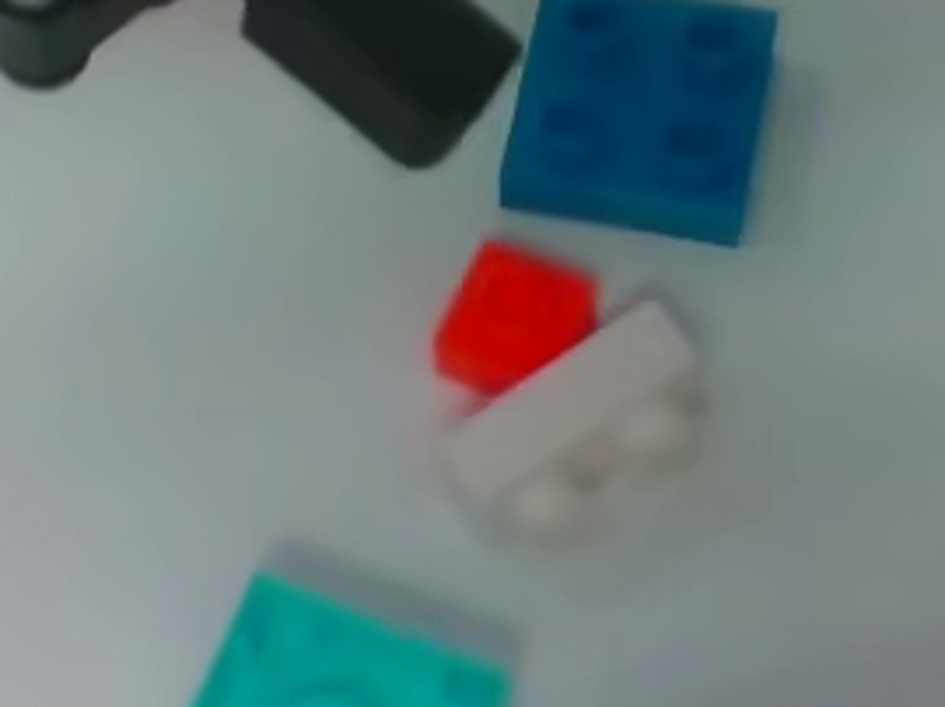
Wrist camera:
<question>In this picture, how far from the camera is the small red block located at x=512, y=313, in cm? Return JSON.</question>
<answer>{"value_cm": 25.4}</answer>
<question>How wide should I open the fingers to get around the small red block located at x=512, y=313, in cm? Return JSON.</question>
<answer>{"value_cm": 1.5}</answer>
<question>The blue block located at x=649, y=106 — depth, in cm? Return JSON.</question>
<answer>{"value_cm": 26.9}</answer>
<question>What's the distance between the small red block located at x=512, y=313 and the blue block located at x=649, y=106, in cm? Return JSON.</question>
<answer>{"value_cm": 3.4}</answer>
